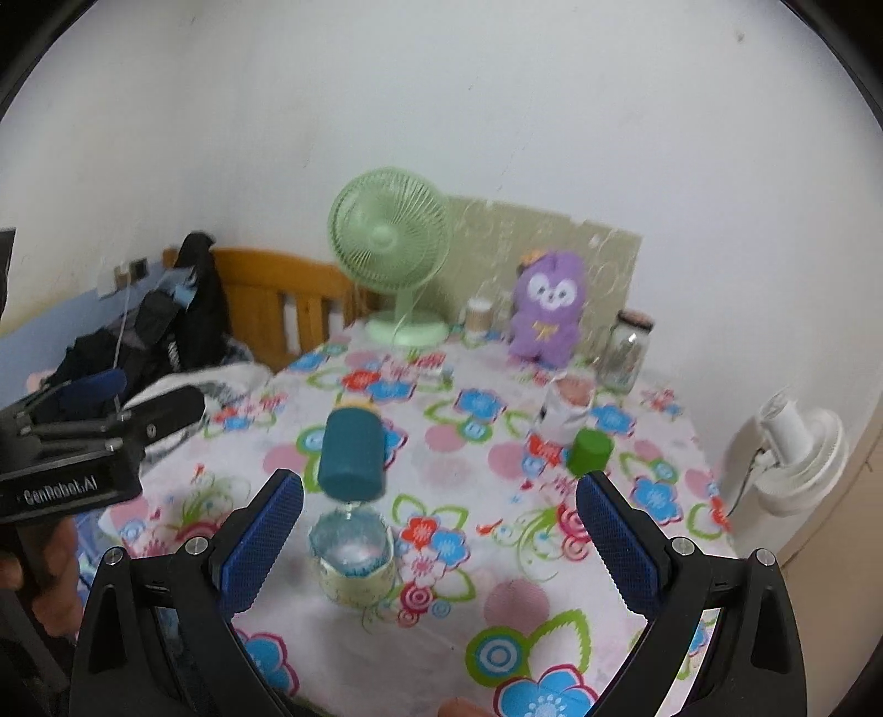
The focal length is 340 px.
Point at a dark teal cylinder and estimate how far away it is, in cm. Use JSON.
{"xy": [351, 464], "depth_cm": 30.6}
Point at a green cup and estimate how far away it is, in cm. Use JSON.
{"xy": [593, 447], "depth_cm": 36.3}
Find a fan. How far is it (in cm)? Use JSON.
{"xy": [387, 220], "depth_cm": 49.5}
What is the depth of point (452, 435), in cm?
43.2
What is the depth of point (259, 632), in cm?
18.5
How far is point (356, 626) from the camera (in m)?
0.210
